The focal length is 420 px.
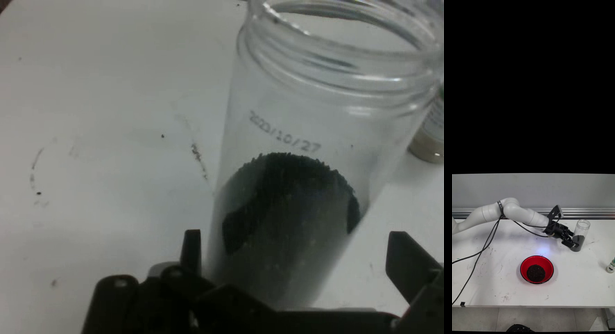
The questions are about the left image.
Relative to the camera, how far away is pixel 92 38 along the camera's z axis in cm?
42.3

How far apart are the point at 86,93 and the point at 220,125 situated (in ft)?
0.392

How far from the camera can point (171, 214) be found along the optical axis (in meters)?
0.283

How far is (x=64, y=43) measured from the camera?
0.410 m

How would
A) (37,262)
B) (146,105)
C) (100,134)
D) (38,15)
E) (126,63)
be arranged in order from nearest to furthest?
(37,262), (100,134), (146,105), (126,63), (38,15)

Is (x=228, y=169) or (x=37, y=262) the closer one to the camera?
(x=37, y=262)

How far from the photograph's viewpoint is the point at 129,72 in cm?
39.0

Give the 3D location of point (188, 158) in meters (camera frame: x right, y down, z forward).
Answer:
(-0.026, -0.006, 0.322)

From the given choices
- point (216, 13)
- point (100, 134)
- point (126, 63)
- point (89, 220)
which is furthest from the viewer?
point (216, 13)

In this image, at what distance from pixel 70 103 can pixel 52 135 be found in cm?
4.0

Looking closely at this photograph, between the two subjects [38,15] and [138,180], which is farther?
[38,15]

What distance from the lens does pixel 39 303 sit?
0.232 meters

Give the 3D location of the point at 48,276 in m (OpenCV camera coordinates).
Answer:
(-0.099, 0.063, 0.243)

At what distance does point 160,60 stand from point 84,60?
69 mm

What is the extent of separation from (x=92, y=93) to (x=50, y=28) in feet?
0.381

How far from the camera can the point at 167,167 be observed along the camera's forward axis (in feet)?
1.025

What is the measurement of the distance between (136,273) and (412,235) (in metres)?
0.188

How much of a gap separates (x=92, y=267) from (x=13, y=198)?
78 millimetres

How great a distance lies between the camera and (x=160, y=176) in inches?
12.05

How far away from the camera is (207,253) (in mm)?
265

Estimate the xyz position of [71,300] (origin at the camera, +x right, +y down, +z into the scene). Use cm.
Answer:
(-8.3, 7.4, 23.5)

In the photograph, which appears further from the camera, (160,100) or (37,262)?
(160,100)

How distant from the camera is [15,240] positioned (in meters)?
0.257
